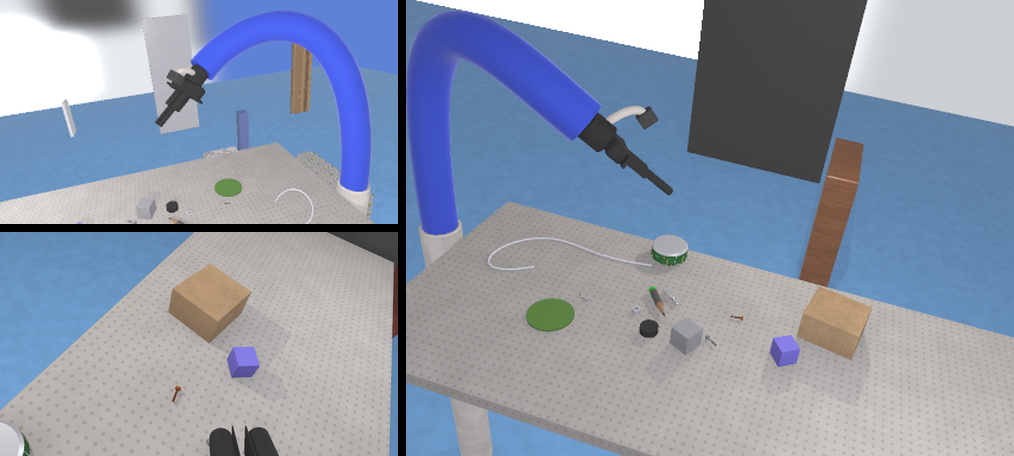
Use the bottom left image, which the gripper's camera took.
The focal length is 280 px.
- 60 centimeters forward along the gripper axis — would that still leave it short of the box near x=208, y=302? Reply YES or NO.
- NO
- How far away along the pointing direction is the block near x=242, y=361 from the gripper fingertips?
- 34.6 centimeters
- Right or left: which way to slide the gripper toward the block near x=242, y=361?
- right
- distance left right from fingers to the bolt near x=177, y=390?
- 4.6 centimeters left
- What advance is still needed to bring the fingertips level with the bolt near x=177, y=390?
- 31.7 centimeters
